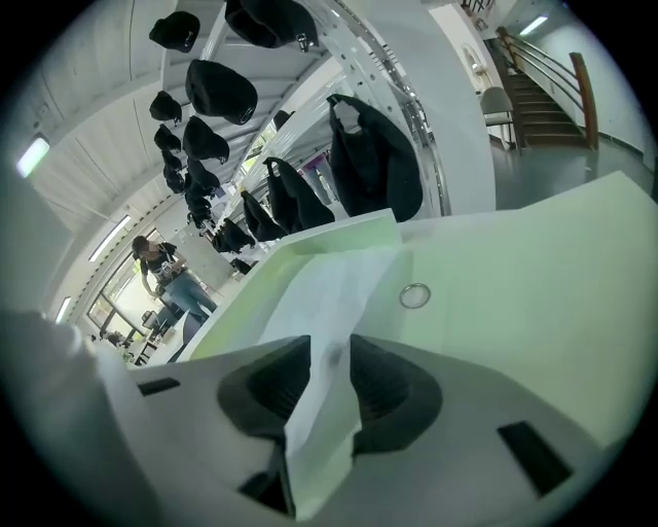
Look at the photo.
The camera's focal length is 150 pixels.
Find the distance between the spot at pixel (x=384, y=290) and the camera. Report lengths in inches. 6.0 inches or so.
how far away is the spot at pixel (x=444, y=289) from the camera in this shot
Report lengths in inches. Approximately 4.7 inches.
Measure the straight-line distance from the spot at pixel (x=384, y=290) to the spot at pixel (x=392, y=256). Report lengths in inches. Close to 2.0 inches.
